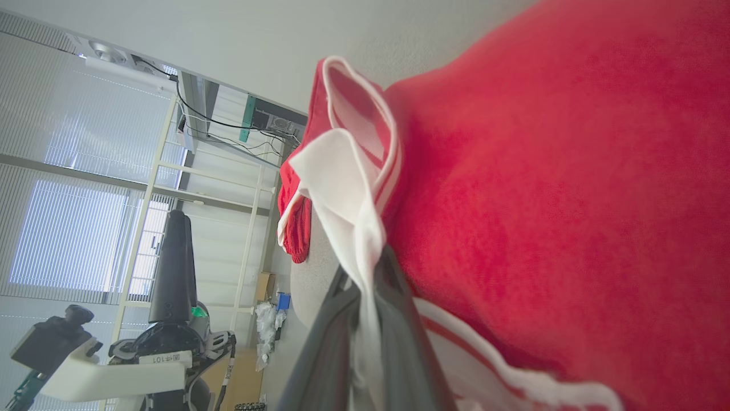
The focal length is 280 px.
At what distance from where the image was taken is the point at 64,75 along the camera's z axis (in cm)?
167.4

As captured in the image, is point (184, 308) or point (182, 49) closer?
point (184, 308)

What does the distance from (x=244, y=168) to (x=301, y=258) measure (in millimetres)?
1974

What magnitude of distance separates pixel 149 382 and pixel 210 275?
2201 millimetres

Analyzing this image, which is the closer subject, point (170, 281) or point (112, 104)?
point (170, 281)

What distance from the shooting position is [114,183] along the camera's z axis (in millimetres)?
1787

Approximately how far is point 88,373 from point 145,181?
7.199 ft

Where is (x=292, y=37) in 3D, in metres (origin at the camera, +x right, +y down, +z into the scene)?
(-0.205, -0.533, 0.779)

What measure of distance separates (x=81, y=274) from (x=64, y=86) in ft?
3.933

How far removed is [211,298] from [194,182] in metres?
0.864

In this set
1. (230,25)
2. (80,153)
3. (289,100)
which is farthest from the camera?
(80,153)

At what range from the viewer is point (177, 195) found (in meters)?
1.954

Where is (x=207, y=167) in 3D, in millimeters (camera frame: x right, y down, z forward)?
(-1142, -437, 2026)

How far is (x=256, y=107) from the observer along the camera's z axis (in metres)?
1.272

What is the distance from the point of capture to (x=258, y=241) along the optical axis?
7.257 feet

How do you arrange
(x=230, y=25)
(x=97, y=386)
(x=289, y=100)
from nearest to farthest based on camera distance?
(x=97, y=386) → (x=230, y=25) → (x=289, y=100)

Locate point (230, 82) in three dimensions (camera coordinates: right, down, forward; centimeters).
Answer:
(-47.3, -51.0, 97.7)

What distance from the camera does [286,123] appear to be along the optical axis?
1.385 m

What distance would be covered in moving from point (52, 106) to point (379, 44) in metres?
2.438

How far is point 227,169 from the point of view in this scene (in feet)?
6.821

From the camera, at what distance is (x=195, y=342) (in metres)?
0.186

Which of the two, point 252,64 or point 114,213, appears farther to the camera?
point 114,213

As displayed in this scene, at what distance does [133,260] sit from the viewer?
6.085 ft
